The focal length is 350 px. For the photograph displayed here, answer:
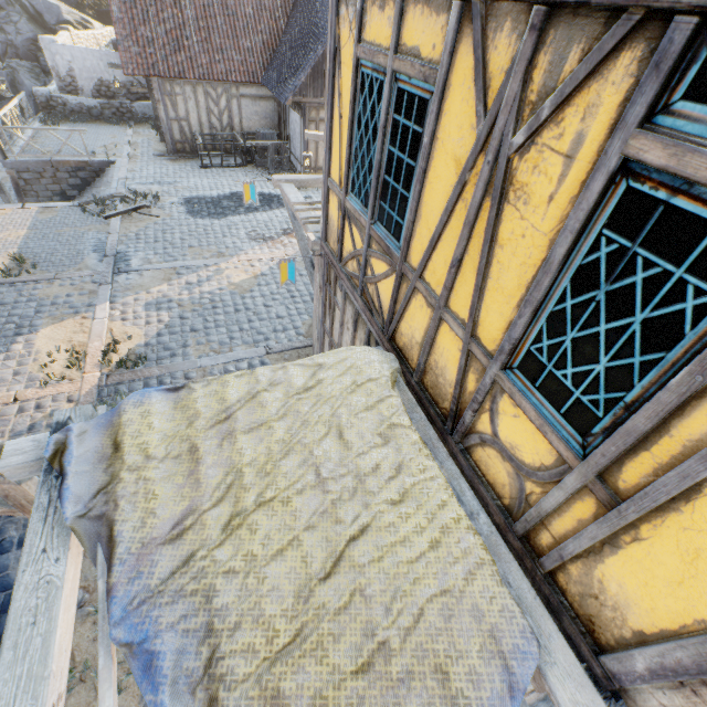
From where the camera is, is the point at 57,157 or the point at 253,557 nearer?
the point at 253,557

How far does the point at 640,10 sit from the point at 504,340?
1.56m

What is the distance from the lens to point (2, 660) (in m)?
1.87

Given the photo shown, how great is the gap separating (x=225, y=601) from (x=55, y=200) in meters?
20.1

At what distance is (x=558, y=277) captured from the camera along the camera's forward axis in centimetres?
190

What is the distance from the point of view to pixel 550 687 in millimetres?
2018

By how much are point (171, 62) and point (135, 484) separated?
1856cm

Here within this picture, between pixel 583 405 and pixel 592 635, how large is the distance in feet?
4.78

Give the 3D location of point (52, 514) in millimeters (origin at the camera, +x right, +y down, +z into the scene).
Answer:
(-2041, 1090, 2396)

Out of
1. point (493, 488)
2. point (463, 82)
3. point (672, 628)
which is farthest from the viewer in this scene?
point (493, 488)

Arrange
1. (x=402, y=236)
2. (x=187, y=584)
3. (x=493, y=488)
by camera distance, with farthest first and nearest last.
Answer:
1. (x=402, y=236)
2. (x=493, y=488)
3. (x=187, y=584)

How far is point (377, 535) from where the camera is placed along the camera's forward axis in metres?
2.43

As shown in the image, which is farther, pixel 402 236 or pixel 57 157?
pixel 57 157

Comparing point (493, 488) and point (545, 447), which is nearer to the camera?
point (545, 447)

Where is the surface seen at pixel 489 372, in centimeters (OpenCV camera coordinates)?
(96, 14, 250)

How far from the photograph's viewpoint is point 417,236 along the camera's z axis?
309 cm

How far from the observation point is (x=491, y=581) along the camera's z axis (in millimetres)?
2289

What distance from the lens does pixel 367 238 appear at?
13.0 ft

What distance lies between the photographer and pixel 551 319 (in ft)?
6.52

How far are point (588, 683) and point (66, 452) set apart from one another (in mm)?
3740

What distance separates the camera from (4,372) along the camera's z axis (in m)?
6.83

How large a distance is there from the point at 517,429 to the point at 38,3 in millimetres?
37551

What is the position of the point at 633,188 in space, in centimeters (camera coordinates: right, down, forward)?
(119, -70, 150)
